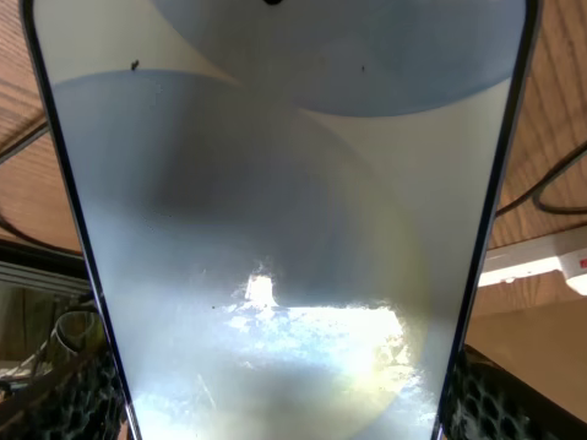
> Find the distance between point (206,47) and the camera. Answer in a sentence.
Looking through the camera, point (206,47) is about 6.1cm away.
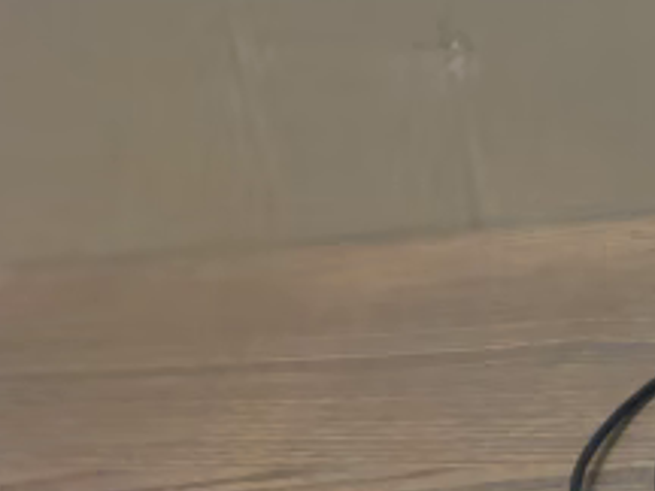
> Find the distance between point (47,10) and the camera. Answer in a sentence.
Looking through the camera, point (47,10) is about 71.2cm away.
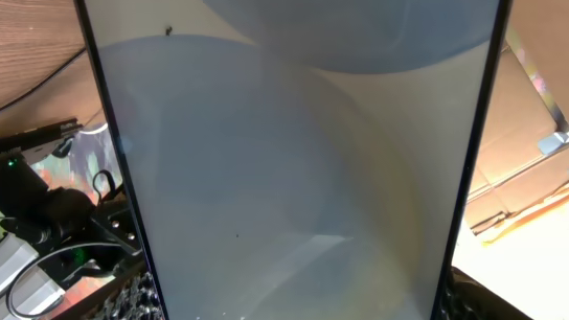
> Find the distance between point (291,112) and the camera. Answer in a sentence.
Looking through the camera, point (291,112) is about 6.7cm away.
